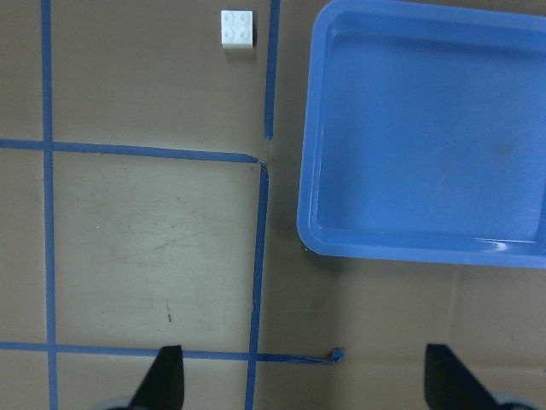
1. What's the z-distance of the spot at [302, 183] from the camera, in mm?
423
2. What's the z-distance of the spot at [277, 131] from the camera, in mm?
445
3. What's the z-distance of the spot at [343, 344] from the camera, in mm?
489
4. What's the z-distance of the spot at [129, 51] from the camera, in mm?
425
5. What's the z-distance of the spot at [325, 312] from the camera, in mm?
481
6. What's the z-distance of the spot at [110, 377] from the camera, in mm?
484
